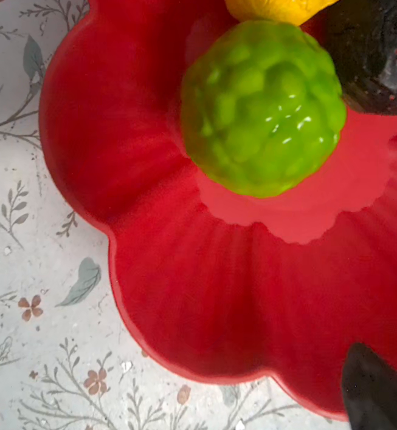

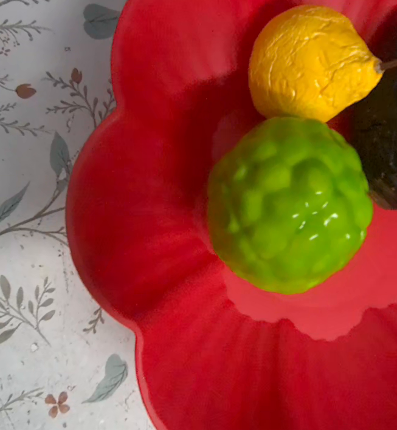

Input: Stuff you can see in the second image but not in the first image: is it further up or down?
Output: up
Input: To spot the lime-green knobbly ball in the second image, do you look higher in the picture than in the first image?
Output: no
